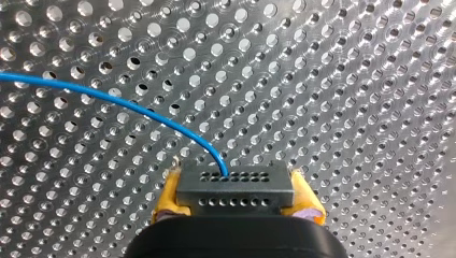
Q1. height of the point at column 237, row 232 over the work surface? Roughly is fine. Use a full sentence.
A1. The point at column 237, row 232 is 18 cm above the work surface.

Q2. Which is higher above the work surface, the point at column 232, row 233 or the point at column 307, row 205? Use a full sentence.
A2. The one that's higher is the point at column 232, row 233.

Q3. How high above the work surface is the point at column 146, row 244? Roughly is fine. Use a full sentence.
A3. Measured up from the work surface, the point at column 146, row 244 is at 18 cm.

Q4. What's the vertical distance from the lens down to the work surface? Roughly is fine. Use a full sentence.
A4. The camera is 23 cm above the work surface.

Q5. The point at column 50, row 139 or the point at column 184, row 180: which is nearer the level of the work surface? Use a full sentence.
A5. Of the point at column 50, row 139 and the point at column 184, row 180, the point at column 50, row 139 is lower.

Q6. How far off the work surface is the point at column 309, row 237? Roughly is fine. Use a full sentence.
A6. The point at column 309, row 237 is 18 cm above the work surface.

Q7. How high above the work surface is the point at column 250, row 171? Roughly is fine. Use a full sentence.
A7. The point at column 250, row 171 is 13 cm above the work surface.

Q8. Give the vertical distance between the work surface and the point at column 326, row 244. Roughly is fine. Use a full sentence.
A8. Measured up from the work surface, the point at column 326, row 244 is at 18 cm.

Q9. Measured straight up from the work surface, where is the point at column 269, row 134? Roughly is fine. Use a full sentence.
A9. Relative to the work surface, the height of the point at column 269, row 134 is 0 cm.

